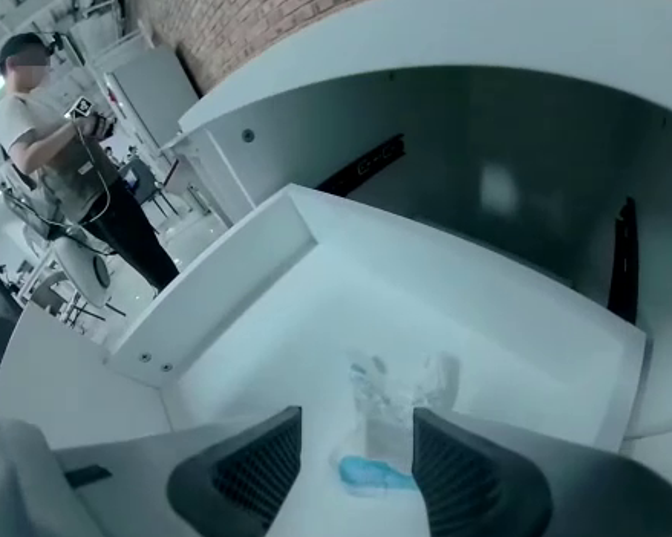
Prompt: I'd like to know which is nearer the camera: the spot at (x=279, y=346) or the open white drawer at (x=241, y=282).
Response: spot at (x=279, y=346)

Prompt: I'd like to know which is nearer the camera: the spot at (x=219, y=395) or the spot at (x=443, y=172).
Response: spot at (x=219, y=395)

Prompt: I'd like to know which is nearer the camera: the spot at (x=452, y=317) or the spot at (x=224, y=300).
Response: spot at (x=452, y=317)

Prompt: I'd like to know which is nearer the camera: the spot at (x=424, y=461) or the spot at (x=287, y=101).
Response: spot at (x=424, y=461)

